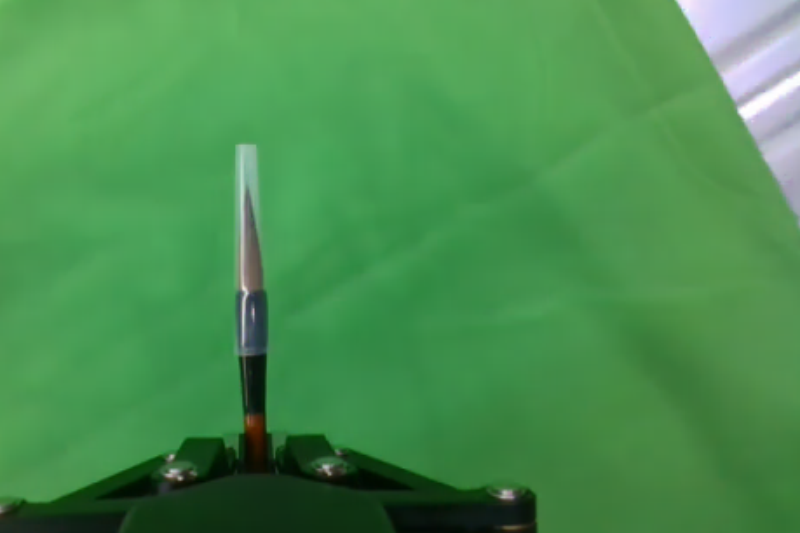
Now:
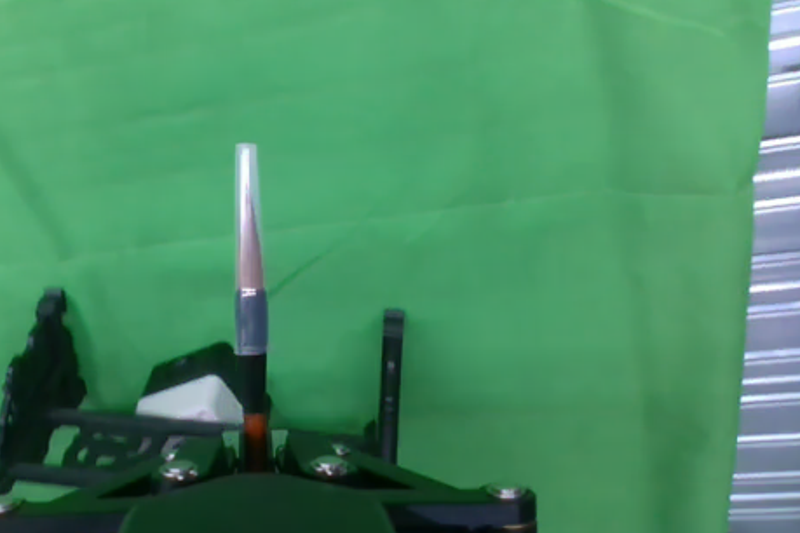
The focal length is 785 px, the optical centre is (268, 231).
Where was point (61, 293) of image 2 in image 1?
out of view
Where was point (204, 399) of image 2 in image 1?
out of view
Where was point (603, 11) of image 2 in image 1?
[578, 209]
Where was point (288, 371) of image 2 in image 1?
out of view
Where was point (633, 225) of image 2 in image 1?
[704, 411]
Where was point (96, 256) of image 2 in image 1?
out of view
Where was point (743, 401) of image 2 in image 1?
out of view
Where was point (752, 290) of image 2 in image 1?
out of view
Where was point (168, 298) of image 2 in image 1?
out of view
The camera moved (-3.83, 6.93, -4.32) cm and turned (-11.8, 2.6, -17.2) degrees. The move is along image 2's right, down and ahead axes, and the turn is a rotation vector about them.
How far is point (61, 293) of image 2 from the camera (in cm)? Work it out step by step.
Same point in image 1: out of view, so can't triangulate
Depth by eye: about 56.4 cm
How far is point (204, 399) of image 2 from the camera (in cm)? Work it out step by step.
Same point in image 1: out of view, so can't triangulate
Depth by eye: about 53.5 cm
